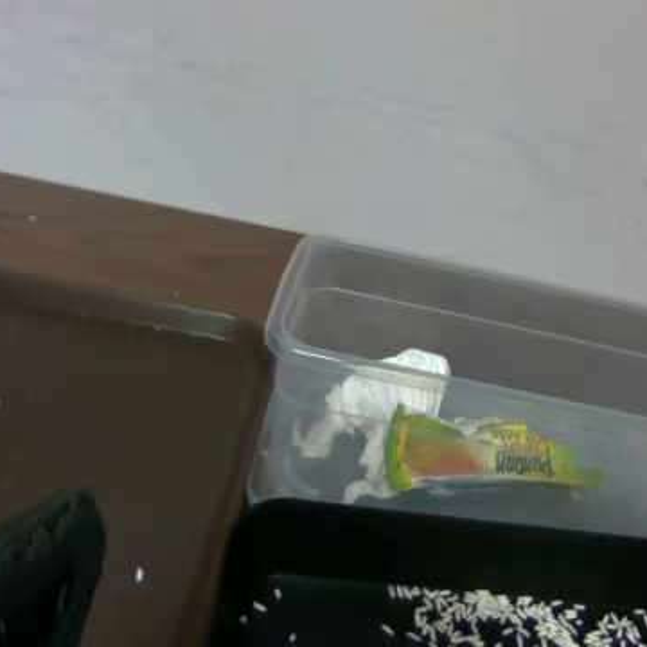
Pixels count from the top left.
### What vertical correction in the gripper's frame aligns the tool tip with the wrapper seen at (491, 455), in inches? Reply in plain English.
The up/down offset of the wrapper seen at (491, 455) from the tool axis, in the gripper's own frame, is 4.0 inches down.

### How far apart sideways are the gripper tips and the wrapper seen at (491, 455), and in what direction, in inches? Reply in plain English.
Roughly 2.1 inches to the right for the wrapper seen at (491, 455).

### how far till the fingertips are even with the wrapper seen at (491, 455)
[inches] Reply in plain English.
Something like 6.1 inches.

